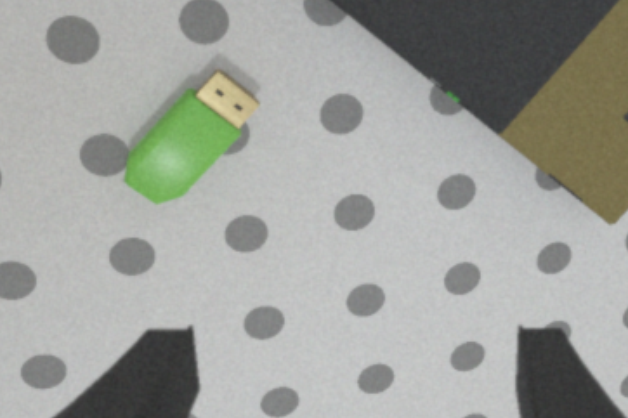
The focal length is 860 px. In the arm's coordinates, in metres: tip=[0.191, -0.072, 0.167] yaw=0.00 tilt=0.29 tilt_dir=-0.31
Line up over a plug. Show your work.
Plug: pixel (189, 137)
Where the gripper would land: (262, 61)
Gap right in the image ≈ -0.021 m
Gap up in the image ≈ -0.017 m
Image right, in the arm's axes = (cos(yaw), sin(yaw)) = (cos(0.00), sin(0.00)) = (1.000, 0.000)
Image up, in the arm's axes = (-sin(yaw), cos(yaw)) = (0.000, 1.000)
Move = gap right × image right + gap up × image up = -0.021 × (1.000, 0.000) + (-0.017) × (0.000, 1.000) = (-0.021, -0.017) m
Goal = tip + move = (0.191, -0.072) + (-0.021, -0.017) = (0.170, -0.089) m
Length of the move = √((-0.021)² + (-0.017)²) = 0.027 m
Already lined up (within 0.02 m)? 0.027 ≥ 0.02, so no
